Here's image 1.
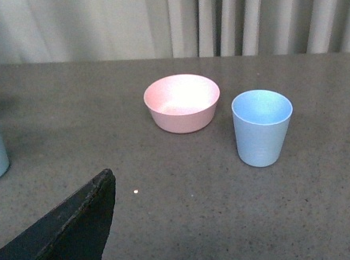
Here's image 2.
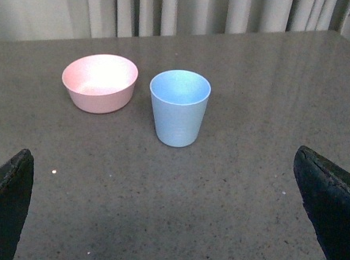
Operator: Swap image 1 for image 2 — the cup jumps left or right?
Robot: Left
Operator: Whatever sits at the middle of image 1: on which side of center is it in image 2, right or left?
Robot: Left
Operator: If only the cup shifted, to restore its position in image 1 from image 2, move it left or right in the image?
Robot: Right
